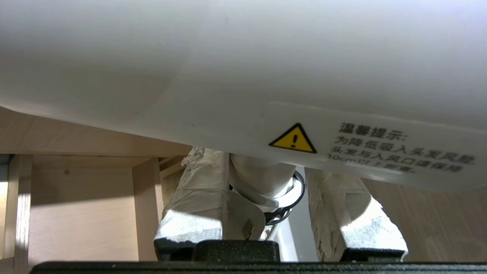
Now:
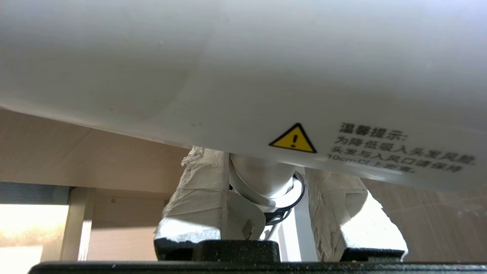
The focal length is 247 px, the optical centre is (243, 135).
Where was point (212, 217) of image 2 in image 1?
moved
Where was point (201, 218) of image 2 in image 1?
moved
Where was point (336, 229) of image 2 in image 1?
on the gripper
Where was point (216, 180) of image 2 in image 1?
moved
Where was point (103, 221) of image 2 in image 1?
[52, 195]
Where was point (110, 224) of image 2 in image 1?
[62, 199]
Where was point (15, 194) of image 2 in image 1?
out of view
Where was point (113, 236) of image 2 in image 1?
[68, 212]
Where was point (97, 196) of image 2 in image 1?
[42, 167]
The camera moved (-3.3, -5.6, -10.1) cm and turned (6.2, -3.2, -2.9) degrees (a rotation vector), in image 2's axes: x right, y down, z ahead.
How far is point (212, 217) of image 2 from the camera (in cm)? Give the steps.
In image 1: it moved, so can't triangulate
Depth ~ 8.4 cm
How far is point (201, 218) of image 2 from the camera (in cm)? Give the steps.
In image 1: it moved, so can't triangulate
Depth ~ 8.3 cm
